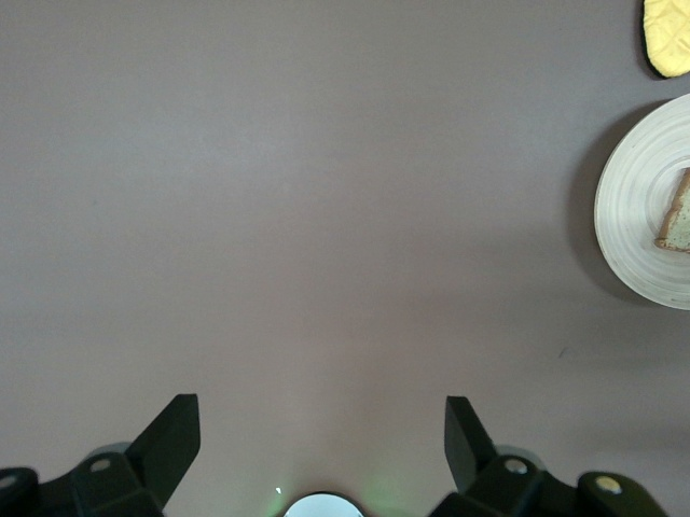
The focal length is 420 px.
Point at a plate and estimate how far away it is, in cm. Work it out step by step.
Pixel: (645, 167)
Edges: (642, 119), (642, 295)
Apparent span = 295 − 119 = 176 px
Physical span ≈ 24.4 cm
Distance from the camera = focal length × physical span / apparent span = 420 × 24.4 / 176 = 58.2 cm
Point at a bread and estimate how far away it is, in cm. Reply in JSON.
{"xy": [674, 234], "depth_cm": 58.1}
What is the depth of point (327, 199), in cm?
61.9
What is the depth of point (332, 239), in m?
0.63
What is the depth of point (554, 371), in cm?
65.6
